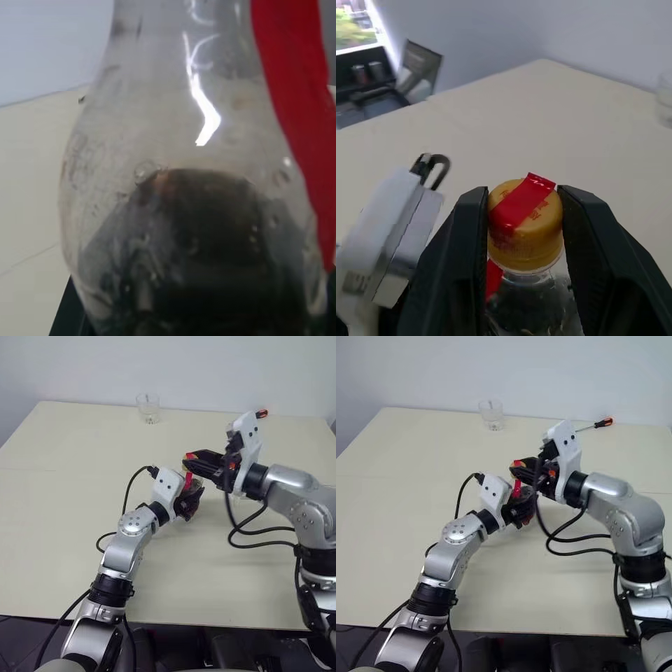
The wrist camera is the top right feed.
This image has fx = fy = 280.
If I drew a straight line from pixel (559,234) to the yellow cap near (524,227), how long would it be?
About 0.6 inches.
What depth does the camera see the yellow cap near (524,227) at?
About 3.3 inches.
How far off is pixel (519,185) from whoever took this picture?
About 3.9 inches.
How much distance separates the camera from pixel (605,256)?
About 2.5 inches.
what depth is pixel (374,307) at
About 4.2 inches.
